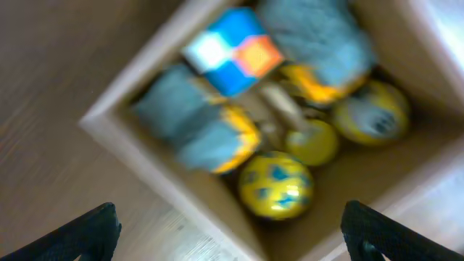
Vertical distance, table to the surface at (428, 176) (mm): 97
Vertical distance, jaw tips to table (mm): 159
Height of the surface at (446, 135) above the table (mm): 78
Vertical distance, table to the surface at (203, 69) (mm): 51
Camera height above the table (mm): 242
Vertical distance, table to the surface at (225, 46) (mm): 52
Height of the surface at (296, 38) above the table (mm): 67
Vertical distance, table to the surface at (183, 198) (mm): 99
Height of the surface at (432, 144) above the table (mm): 77
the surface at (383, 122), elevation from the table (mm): 56
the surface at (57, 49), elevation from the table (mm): 0
